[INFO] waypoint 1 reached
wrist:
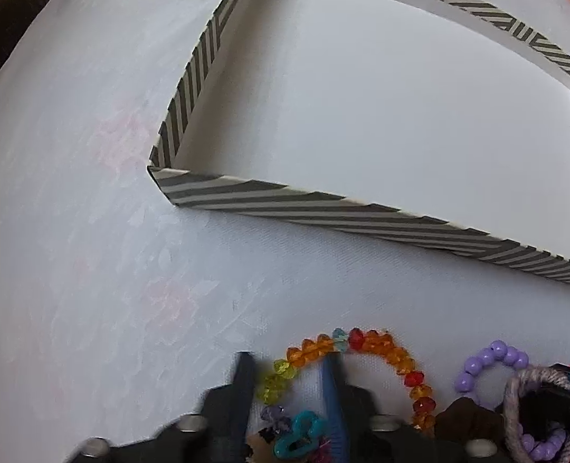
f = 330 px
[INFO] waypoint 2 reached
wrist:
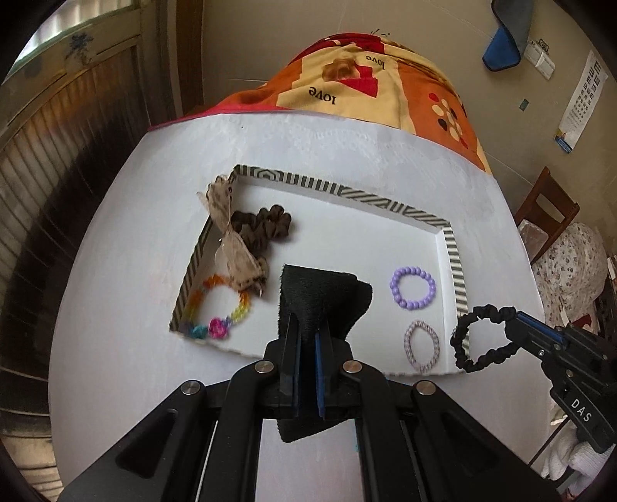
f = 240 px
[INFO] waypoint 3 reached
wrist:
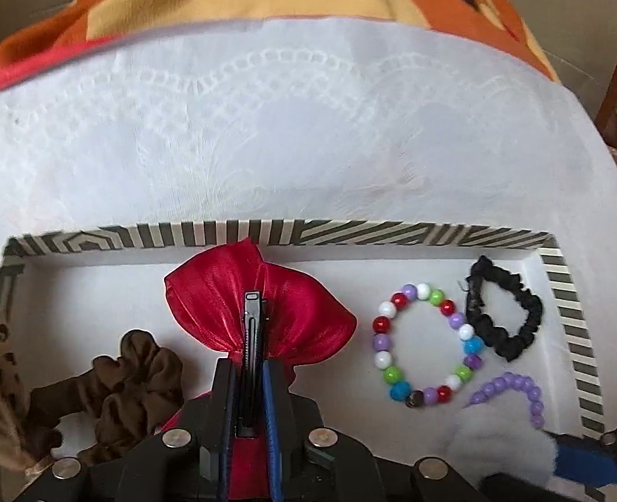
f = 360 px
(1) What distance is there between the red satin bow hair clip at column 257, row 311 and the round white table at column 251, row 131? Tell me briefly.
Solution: About 11.1 cm apart.
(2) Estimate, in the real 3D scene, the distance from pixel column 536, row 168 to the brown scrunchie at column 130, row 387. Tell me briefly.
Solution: Somewhere around 33.4 cm.
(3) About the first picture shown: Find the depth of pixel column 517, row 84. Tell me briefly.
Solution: 20.2 cm.
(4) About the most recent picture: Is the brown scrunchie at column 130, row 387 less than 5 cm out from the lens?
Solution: no
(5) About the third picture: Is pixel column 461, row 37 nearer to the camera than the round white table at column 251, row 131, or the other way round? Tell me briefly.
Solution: The round white table at column 251, row 131 sits closer.
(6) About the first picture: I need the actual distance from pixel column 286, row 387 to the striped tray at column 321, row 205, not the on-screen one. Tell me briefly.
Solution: They're about 7.3 cm apart.
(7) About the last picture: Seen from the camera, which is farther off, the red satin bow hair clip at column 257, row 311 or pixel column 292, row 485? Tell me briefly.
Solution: I think the red satin bow hair clip at column 257, row 311.
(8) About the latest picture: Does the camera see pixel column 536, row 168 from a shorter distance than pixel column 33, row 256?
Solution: no
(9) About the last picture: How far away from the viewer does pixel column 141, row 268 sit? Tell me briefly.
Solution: It's roughly 16.8 cm from the lens.
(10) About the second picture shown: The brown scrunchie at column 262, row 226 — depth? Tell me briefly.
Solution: Maybe 27.0 cm.
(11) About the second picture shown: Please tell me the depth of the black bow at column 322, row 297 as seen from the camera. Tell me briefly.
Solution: 11.4 cm or so.
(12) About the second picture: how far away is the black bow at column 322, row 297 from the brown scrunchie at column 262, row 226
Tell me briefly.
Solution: Roughly 17.6 cm.
